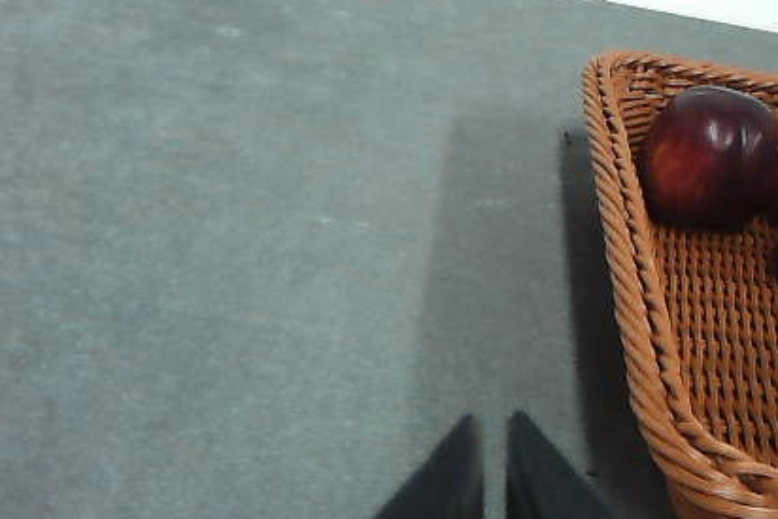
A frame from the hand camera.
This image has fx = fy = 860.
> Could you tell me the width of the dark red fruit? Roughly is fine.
That'd be about 6 cm.
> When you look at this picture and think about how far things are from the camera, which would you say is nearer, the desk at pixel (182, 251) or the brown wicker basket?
The closer one is the brown wicker basket.
